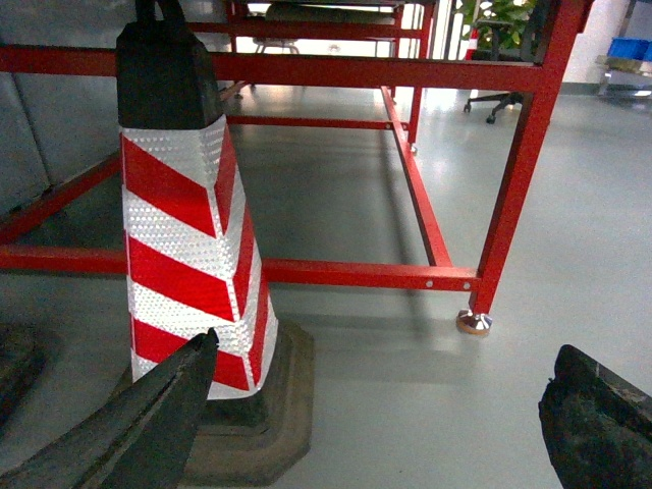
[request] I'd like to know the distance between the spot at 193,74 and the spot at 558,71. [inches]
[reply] 22.0
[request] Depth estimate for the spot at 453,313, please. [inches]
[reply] 42.4
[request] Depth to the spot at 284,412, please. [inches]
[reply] 28.5
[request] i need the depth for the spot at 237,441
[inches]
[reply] 26.2
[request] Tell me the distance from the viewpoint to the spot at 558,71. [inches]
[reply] 25.6
